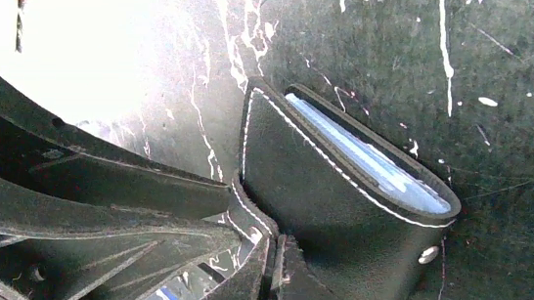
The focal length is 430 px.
Edge to edge, how wide is the card holder?
Answer:
around 44 mm
In the real world, how long is the card holder?
Answer:
around 74 mm
How far away from the viewer does the card holder sit?
Answer:
around 123 mm
